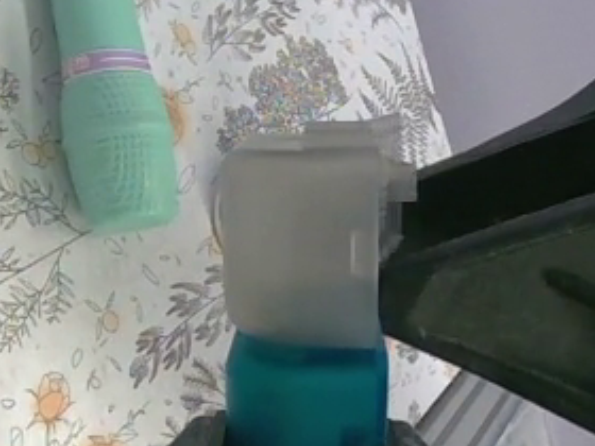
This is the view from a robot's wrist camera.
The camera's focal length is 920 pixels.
Prompt: Under 20cm from the camera, the point at (268, 245)?
Response: Yes.

Prompt: Need depth of the point at (468, 275) from the camera. Answer in centimeters.
Response: 17.0cm.

Prompt: Check: the point at (528, 98) nearer than 170cm to camera?
Response: Yes.

Prompt: What's the z-distance of the point at (585, 255) from the camera? Answer in centimeters.
Response: 17.3cm.

